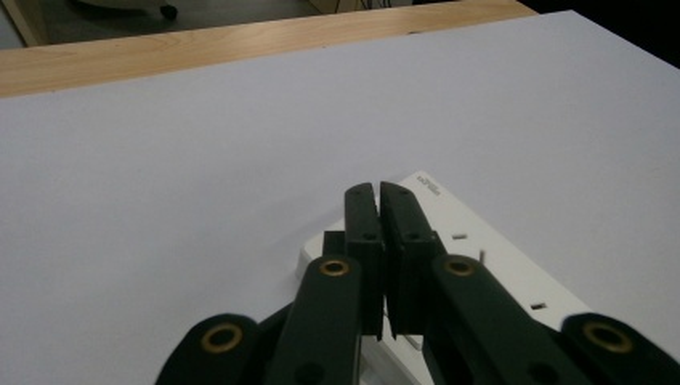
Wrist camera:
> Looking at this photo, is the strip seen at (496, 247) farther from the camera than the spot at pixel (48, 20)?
no
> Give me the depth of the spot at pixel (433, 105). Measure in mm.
~281 mm
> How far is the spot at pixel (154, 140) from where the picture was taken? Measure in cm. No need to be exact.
~21 cm
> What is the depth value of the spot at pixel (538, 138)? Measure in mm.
~273 mm
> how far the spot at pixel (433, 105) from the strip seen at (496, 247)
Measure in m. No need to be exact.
~0.15 m
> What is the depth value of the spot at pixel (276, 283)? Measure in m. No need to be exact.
~0.16 m
